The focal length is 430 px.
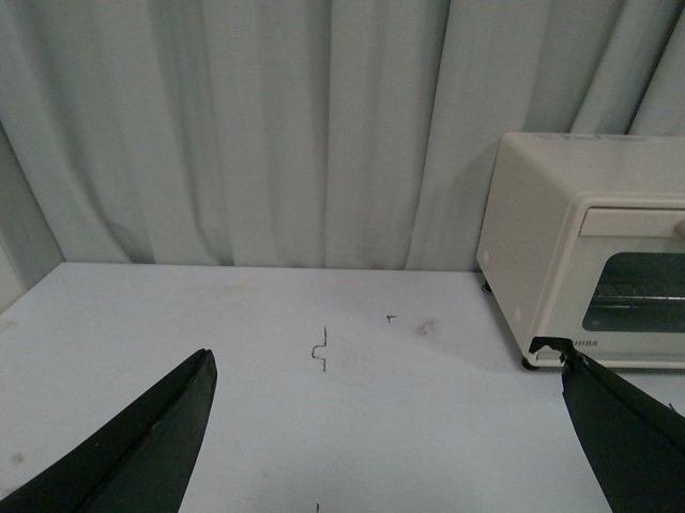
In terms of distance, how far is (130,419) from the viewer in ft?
0.243

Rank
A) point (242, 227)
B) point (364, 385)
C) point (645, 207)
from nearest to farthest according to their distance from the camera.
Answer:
1. point (645, 207)
2. point (364, 385)
3. point (242, 227)

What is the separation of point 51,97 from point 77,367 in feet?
1.009

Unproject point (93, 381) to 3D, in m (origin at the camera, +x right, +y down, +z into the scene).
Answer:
(-0.257, 0.122, 0.437)

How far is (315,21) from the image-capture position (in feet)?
1.449

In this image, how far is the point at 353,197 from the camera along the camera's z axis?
0.548 meters

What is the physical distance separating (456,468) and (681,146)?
416mm

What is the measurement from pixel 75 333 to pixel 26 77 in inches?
11.50

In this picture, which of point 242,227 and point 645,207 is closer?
point 645,207

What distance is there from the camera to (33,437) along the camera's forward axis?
1.238 feet

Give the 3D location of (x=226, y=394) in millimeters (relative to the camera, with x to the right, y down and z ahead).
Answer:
(-115, 132, 424)

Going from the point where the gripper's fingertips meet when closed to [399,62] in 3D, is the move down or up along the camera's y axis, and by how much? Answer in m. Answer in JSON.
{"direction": "up", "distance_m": 0.235}

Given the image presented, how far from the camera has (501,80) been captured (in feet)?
1.524

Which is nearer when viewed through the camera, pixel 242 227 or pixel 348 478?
pixel 348 478

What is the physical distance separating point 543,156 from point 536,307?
0.149 meters

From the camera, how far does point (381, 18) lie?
43.0 cm

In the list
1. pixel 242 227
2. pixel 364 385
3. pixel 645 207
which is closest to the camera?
pixel 645 207

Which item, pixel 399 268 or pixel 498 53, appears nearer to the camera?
pixel 498 53

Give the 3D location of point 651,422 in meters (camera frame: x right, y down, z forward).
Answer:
(0.055, 0.028, 0.075)

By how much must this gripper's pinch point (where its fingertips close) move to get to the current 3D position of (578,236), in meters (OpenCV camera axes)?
(0.185, -0.043, 0.246)

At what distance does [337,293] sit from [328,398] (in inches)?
7.02

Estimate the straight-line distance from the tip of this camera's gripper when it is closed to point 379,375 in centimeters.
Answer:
36.2

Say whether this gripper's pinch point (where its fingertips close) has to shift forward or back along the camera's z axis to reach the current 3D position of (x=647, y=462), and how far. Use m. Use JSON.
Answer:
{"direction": "back", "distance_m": 0.026}

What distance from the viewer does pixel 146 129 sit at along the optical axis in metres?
0.500

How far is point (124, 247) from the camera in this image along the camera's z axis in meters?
0.618

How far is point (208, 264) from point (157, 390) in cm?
56.4

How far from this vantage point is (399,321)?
1.722 feet
